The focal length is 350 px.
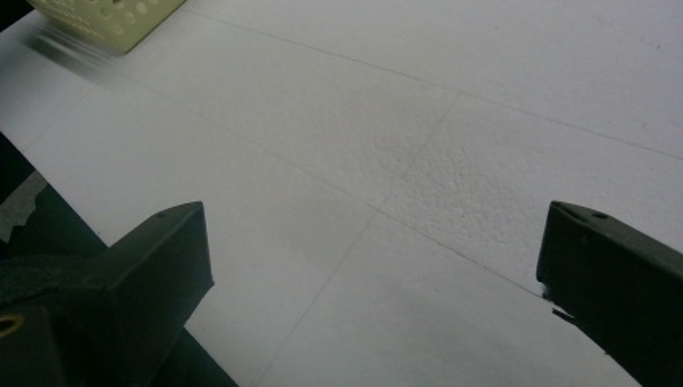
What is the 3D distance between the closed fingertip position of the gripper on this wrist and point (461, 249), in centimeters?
7.9

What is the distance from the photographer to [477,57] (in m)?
0.227

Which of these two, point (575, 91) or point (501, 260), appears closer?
point (501, 260)

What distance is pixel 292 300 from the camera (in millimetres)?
179

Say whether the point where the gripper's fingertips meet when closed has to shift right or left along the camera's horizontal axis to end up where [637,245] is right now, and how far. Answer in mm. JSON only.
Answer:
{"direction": "right", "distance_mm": 49}

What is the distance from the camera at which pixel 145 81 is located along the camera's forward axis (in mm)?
309

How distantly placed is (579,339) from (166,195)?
241 mm

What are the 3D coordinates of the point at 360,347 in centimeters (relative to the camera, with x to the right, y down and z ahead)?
(0.9, 7.1, 16.0)

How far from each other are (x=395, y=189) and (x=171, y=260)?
0.138 metres

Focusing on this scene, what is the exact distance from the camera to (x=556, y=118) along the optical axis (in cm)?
19.1

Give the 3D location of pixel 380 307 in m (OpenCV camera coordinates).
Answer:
(0.019, 0.054, 0.166)

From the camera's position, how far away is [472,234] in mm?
172

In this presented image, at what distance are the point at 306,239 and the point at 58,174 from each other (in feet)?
0.735

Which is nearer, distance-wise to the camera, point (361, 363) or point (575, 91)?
point (361, 363)

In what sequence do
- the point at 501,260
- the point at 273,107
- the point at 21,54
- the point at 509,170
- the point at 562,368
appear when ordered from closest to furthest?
1. the point at 562,368
2. the point at 501,260
3. the point at 509,170
4. the point at 273,107
5. the point at 21,54

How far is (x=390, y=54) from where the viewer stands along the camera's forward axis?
0.815 ft

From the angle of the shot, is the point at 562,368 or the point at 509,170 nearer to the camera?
the point at 562,368

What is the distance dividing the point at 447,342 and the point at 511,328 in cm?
2.8

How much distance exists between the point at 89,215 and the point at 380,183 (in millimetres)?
206

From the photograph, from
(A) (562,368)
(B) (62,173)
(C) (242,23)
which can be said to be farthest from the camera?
(C) (242,23)

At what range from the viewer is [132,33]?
331 mm

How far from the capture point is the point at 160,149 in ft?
0.854

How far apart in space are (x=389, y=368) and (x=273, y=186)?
122 millimetres

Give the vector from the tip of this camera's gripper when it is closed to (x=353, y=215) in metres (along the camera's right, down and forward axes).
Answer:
(-0.002, 0.006, 0.081)

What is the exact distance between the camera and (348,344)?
0.532 ft

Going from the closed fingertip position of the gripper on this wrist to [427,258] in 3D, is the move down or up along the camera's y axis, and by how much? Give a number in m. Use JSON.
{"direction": "down", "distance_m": 0.026}

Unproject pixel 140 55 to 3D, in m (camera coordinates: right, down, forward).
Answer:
(-0.190, -0.131, 0.331)
